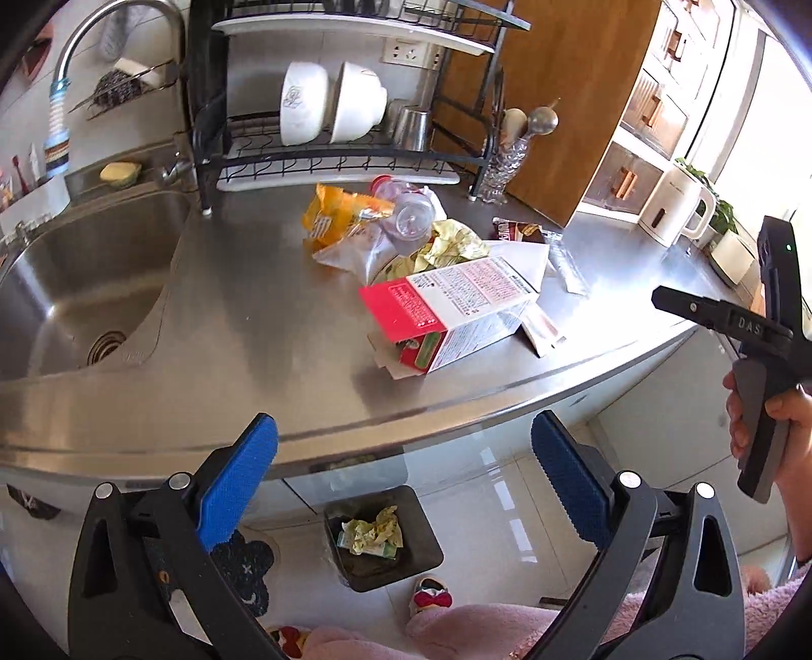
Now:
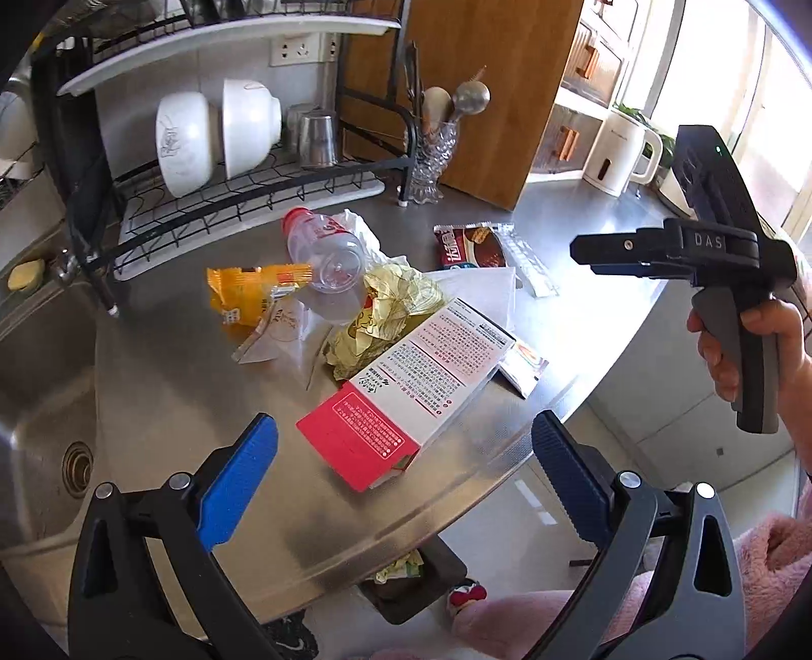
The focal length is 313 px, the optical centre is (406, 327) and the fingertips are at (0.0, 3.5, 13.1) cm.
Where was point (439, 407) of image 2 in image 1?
[468, 310]
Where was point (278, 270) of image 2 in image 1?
[369, 200]
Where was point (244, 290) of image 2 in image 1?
[341, 204]
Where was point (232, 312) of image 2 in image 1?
[325, 220]
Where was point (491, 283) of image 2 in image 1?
[528, 253]
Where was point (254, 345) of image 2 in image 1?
[333, 249]
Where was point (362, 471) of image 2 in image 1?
[399, 330]
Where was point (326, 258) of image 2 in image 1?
[404, 209]
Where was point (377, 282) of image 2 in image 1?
[441, 228]
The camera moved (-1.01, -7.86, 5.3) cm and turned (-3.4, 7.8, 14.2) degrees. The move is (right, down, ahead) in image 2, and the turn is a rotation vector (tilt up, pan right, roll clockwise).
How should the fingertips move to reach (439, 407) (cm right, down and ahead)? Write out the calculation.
In image 1: (468, 310)
Lens distortion: small
With the camera's turn undone = (468, 310) rotated by (3.4, -7.8, -14.2) degrees = (417, 283)
Shift in y = 283 - 407 = -124 px
Pixels from centre = 283 - 327 = -44 px
Depth = (focal length * move down - pixels from centre * move ahead) / shift = (313 * (-7.86) - (-44) * 5.3) / (-124) = (-2460.18 - (-233.2)) / (-124) = -2226.98 / (-124) = 18.0 cm
Right of the camera = (x - centre x) * depth / focal length = (439 - 406) * 18.0 / 313 = 1.9 cm
Down from the camera = (y - centre y) * depth / focal length = (407 - 327) * 18.0 / 313 = 4.6 cm
From the fingertips = (right, down, depth) - fingertips = (1.9, 4.6, 18.0) - (0.0, 3.5, 13.1) = (1.9, 1.1, 4.9) cm
Between the fingers? no
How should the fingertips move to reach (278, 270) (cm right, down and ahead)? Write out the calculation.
In image 1: (369, 200)
Lens distortion: too large to triangulate
Estimated depth ~ 20.9 cm
Right of the camera ~ -9.2 cm
Down from the camera ~ -4.1 cm
From the fingertips = (right, down, depth) - fingertips = (-9.2, -4.1, 20.9) - (0.0, 3.5, 13.1) = (-9.2, -7.6, 7.8) cm
Between the fingers? no
